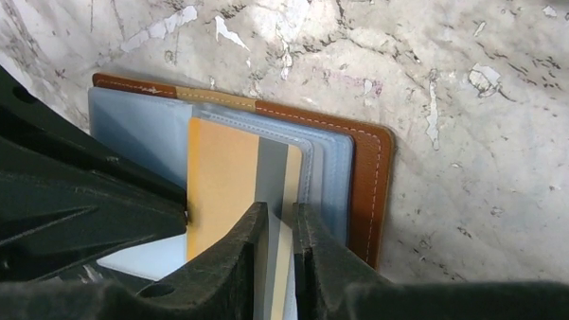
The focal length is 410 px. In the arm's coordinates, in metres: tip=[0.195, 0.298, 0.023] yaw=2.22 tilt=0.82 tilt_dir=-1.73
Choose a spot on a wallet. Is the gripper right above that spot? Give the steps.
Wallet: at (372, 137)
Spot straight below the gripper: (289, 206)
Offset right in the image ≈ 0.029 m
Offset up in the image ≈ 0.030 m
Image right, in the arm's axes = (cos(yaw), sin(yaw)) = (cos(2.22), sin(2.22)) = (-0.605, 0.797)
Image up, in the arm's axes = (-sin(yaw), cos(yaw)) = (-0.797, -0.605)
Move = offset right × image right + offset up × image up = 0.029 × (-0.605, 0.797) + 0.030 × (-0.797, -0.605) = (-0.041, 0.005) m
New position = tip + move = (0.195, 0.298) + (-0.041, 0.005) = (0.154, 0.303) m
Length of the move = √((-0.041)² + 0.005²) = 0.041 m
Lined up (within 0.02 m)? 0.041 ≥ 0.02, so no
